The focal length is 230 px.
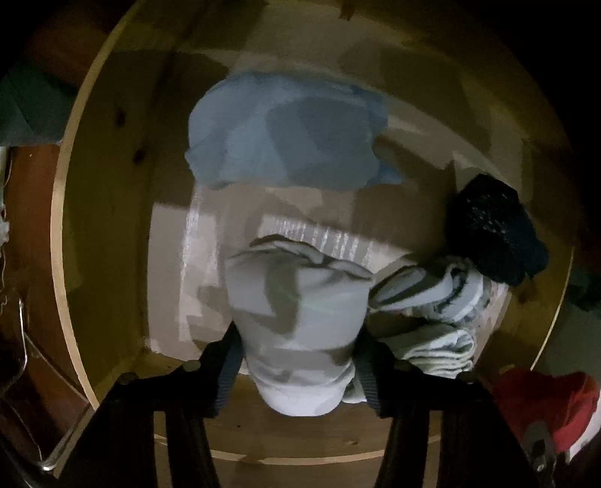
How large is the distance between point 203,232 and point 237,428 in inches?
4.66

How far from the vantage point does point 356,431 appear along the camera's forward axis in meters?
0.12

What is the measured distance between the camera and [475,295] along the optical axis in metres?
0.12

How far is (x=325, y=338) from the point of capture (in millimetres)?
95

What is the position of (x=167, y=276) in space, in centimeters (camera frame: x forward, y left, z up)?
(12.6, 7.9, -1.1)

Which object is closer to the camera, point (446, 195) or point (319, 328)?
point (319, 328)

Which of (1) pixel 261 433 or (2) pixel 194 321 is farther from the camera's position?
(2) pixel 194 321

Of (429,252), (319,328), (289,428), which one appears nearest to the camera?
(319,328)

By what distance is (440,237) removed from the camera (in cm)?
14.2

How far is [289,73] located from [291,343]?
14.6 centimetres

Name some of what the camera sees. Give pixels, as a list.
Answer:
- wire hanger (22, 338)
- open wooden drawer (105, 233)

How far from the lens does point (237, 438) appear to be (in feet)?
0.33

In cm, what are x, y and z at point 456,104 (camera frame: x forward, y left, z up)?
(11.7, -12.4, 11.9)

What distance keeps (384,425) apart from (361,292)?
11.3 centimetres

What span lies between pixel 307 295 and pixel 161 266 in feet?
0.30

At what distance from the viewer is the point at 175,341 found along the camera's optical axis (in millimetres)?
137

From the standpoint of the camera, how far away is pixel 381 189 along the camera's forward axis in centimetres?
12.9

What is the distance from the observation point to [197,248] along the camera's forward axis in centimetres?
12.5
